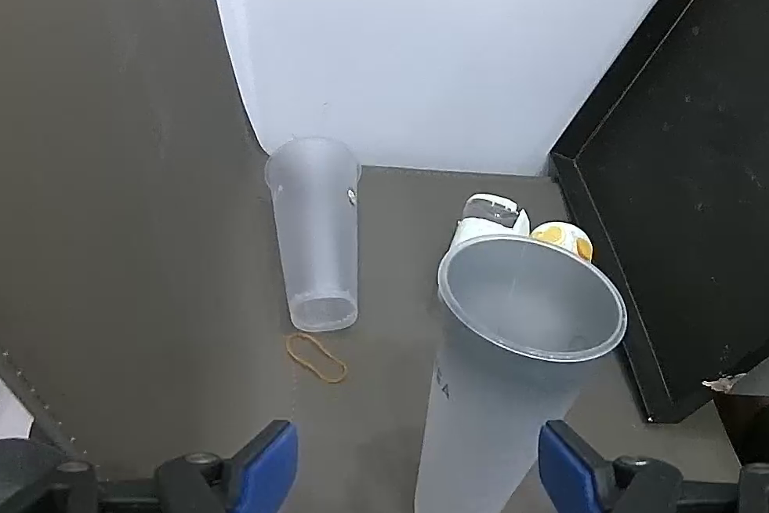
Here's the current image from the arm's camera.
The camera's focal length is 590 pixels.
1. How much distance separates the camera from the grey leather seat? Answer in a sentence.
The grey leather seat sits about 17.5 cm away.
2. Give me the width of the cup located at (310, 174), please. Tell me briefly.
Around 6.3 cm across.
